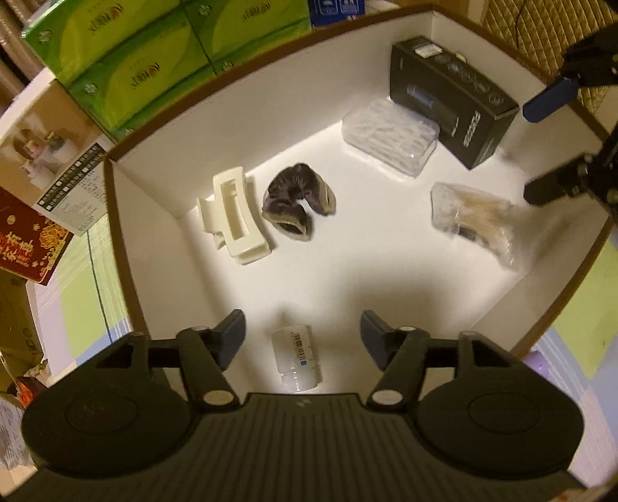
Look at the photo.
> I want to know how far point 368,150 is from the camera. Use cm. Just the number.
24.6
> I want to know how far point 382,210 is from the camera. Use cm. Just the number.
22.9
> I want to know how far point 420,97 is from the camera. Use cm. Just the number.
22.5
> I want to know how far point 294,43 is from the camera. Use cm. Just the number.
17.4
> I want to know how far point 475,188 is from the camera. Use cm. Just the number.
22.3
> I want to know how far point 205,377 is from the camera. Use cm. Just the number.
6.7
